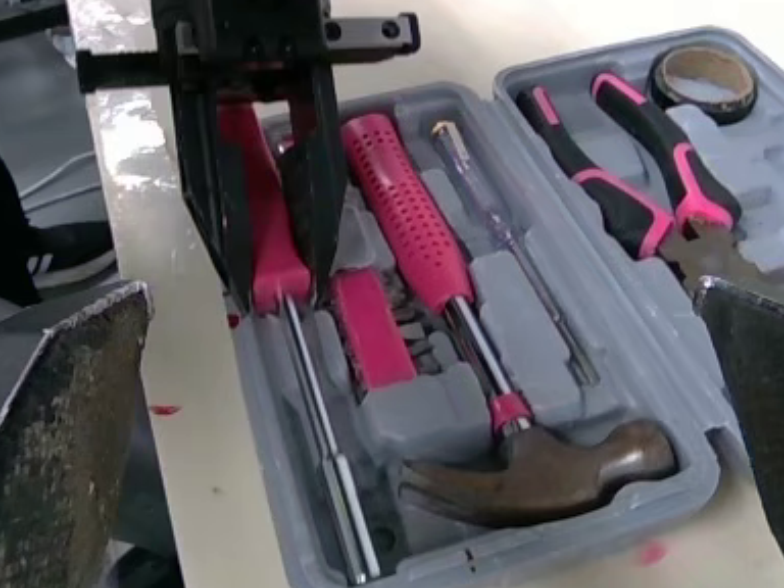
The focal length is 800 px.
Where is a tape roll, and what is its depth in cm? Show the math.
Location: (701, 76)
Edges: (655, 64), (756, 96)
Apparent size = √((756 − 655)² + (96 − 64)²) = 106 px
Physical size ≈ 4.2 cm
Depth = focal length × physical size / apparent size = 800 × 4.2 / 106 = 31.7 cm
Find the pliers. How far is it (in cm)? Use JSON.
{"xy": [687, 182], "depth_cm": 28.6}
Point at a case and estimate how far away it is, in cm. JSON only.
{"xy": [411, 425], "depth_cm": 23.1}
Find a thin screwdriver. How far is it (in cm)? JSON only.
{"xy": [511, 248], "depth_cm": 28.1}
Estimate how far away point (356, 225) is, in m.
0.284
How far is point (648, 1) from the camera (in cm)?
40.1
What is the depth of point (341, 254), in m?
0.273
